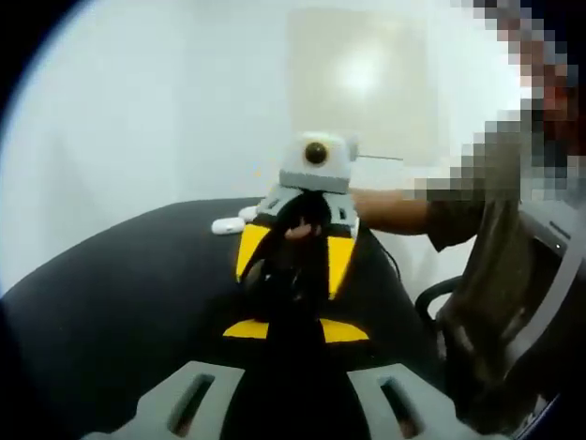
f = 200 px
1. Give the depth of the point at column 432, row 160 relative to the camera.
613 millimeters.
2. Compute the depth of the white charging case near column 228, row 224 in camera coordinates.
326 millimeters.
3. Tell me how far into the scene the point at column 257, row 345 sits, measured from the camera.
75 millimeters.
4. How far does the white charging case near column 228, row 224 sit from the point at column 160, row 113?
677 millimeters.
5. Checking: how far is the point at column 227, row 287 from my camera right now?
177 millimeters.
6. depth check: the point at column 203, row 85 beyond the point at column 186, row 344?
Yes.
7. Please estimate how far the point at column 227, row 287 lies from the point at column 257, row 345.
113 millimeters.
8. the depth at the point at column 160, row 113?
594 millimeters.
